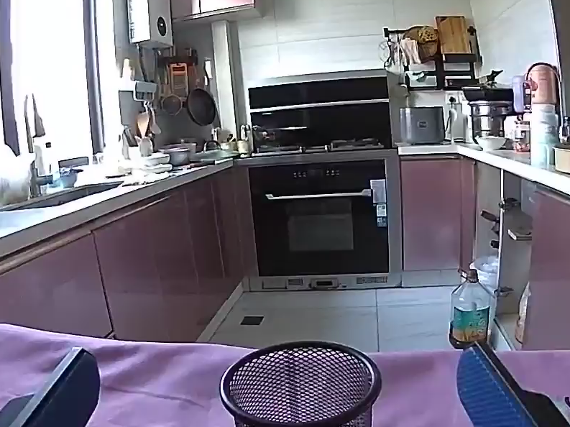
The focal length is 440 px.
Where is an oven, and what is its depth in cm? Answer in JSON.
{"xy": [319, 221], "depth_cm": 250.4}
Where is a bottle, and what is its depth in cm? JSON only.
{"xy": [471, 313], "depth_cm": 168.8}
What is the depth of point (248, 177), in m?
2.513
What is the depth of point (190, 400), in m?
0.377
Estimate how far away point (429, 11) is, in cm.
260.0
